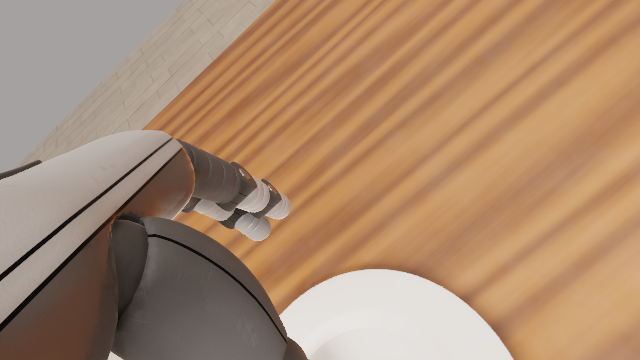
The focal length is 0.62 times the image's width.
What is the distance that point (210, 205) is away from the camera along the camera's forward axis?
0.190 metres

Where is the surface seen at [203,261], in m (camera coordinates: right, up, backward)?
(-0.024, -0.017, -0.083)

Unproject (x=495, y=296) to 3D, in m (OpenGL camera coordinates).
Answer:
(0.152, -0.101, -0.348)

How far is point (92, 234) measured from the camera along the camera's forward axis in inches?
2.77

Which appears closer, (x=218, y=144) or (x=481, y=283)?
(x=481, y=283)

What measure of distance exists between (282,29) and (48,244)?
777 mm

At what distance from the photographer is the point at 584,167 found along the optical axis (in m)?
0.362

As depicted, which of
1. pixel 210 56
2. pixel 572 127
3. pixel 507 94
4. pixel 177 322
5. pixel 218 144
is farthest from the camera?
pixel 210 56

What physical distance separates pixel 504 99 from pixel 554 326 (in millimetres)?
240

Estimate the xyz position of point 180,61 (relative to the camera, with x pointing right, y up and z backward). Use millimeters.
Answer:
(-1002, 851, -2888)

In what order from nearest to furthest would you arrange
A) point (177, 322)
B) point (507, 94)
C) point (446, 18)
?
point (177, 322) < point (507, 94) < point (446, 18)

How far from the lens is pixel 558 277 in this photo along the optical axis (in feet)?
1.083

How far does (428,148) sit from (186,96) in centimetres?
58.0

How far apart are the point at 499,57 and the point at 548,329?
307 millimetres

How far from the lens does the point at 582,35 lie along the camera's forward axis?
430 mm

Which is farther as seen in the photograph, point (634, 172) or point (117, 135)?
point (634, 172)

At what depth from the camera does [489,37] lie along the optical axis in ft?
1.628

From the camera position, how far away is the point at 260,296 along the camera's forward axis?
9.2 centimetres

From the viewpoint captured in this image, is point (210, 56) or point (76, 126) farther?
point (76, 126)

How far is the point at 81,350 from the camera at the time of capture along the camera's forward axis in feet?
0.202

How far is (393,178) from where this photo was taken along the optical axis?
0.466 metres

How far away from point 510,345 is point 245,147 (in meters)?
0.463

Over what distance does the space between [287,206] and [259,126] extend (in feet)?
1.533
